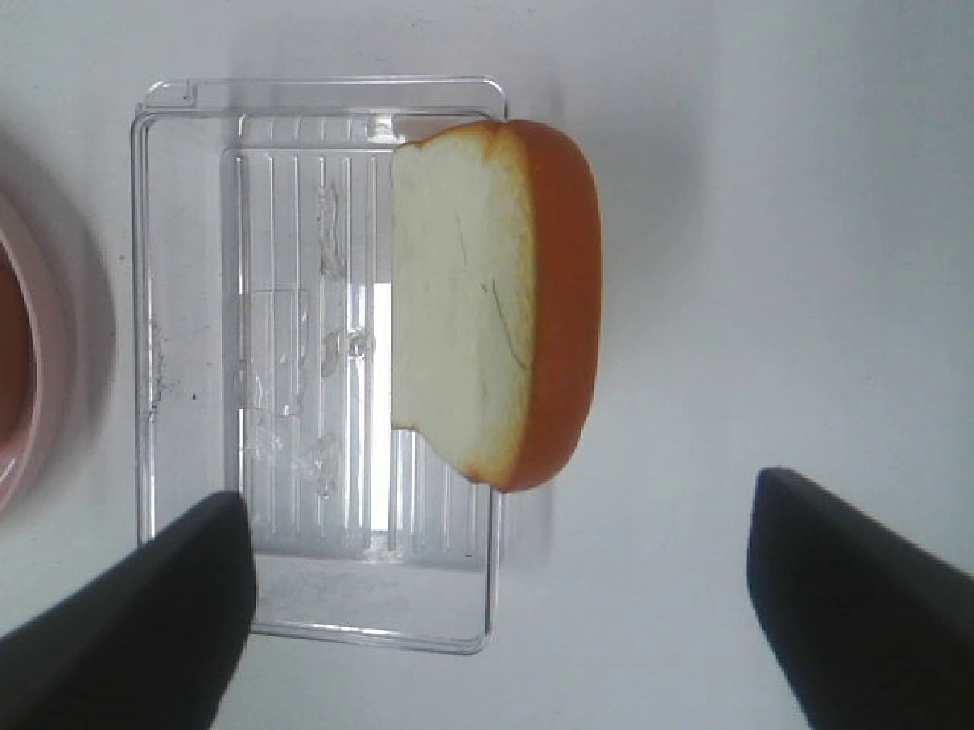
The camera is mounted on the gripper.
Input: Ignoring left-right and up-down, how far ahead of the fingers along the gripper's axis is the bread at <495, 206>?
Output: around 9.8 cm
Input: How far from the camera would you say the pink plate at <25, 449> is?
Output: around 31.6 cm
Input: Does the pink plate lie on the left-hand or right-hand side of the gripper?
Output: left
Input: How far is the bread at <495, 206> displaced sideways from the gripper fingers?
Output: right by 0.4 cm
